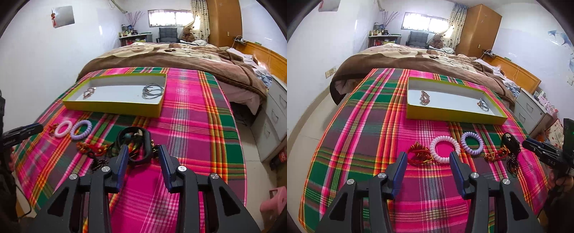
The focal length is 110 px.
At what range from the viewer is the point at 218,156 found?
0.14 meters

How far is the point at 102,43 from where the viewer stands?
1.72 m

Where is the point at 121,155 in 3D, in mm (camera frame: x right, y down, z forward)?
(-19, 31, 94)

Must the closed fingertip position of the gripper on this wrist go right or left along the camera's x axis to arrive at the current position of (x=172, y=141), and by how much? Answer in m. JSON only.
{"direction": "right", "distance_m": 0.046}

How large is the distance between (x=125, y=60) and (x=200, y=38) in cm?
240.6

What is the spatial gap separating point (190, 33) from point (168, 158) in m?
2.90

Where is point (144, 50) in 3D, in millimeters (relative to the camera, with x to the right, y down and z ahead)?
(18, -693, 941)

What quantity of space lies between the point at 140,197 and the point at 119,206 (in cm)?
2.9

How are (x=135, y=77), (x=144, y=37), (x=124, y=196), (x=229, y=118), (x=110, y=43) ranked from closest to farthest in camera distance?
(x=124, y=196)
(x=229, y=118)
(x=135, y=77)
(x=110, y=43)
(x=144, y=37)

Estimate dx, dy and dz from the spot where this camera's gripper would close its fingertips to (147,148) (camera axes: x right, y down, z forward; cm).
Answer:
(0.5, 0.2, 1.9)

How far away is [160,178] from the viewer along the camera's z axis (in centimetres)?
12.9

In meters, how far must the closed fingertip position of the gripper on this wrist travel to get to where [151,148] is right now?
0.02

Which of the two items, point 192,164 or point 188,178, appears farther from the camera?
point 192,164

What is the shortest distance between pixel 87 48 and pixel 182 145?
2.08 meters

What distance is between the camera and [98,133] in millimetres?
200

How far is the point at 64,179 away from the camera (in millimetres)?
130

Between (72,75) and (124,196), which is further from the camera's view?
(72,75)

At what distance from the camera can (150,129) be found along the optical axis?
0.633 ft

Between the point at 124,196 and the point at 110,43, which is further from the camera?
the point at 110,43

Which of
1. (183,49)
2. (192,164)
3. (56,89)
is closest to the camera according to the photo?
(192,164)

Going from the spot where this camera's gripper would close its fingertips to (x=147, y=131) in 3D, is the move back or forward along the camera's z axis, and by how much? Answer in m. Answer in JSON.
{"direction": "forward", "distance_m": 0.040}

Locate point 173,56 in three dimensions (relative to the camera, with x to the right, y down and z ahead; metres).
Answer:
(0.253, -0.531, 0.775)

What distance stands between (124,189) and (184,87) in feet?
0.93

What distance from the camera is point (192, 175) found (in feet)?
0.21

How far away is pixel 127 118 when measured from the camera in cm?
21.9

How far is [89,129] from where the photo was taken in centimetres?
20.0

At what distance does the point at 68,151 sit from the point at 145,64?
2.383ft
